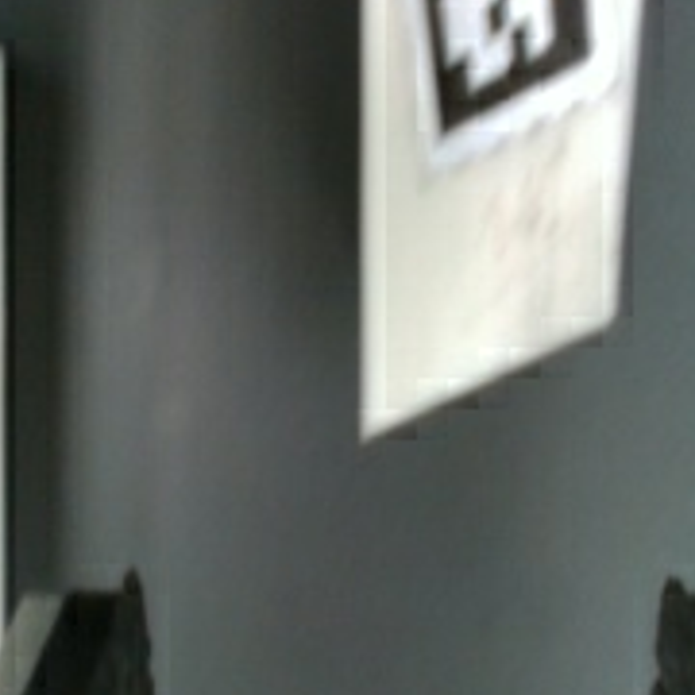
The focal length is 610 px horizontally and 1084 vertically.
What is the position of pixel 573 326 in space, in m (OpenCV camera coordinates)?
(0.030, -0.002, 0.081)

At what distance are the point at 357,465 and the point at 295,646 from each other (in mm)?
28

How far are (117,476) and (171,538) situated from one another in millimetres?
13

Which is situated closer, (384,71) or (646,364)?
(384,71)

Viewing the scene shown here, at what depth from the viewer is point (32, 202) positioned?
11.7 cm

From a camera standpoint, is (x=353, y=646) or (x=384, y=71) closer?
(x=384, y=71)

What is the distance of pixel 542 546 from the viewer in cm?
12.7

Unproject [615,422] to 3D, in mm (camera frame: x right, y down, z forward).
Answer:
(53, 8, 121)

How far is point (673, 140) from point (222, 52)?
8.3 centimetres

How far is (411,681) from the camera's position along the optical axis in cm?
13.5

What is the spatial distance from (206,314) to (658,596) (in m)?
0.099

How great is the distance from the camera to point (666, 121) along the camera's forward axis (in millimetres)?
109

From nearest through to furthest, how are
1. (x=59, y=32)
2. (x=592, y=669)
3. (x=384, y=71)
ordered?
(x=384, y=71) → (x=59, y=32) → (x=592, y=669)

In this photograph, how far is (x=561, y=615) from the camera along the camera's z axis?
0.428 feet

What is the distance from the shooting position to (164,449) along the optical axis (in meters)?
0.127

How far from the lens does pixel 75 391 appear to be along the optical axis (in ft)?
0.410

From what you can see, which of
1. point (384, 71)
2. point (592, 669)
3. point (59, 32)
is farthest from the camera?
point (592, 669)

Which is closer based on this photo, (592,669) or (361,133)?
(361,133)

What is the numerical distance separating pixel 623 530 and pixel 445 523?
36mm

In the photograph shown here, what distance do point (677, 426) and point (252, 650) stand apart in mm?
92

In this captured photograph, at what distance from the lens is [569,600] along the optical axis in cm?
12.9

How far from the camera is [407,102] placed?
0.251ft

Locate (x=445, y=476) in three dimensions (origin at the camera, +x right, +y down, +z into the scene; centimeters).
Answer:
(2.0, 1.5, 12.5)
